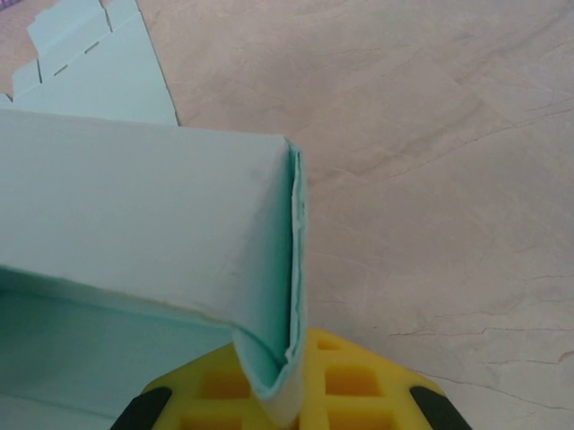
**distance camera point [107, 38]**
37.3 cm

**Find the real distance, not the image one, between point [338, 322] and point [521, 303].**
10.0 cm

**Camera-to-point [521, 303] range?**
18.7 cm

**Where along the depth axis is point [540, 236], counting from the camera?**
19.2 cm

**Can you tell me whether point [489, 134] or point [178, 97] is closer to the camera?**
point [489, 134]

**Range to point [338, 322]?**
21.7 cm

**How much distance separates the camera from point [560, 241]?**
18.8 cm

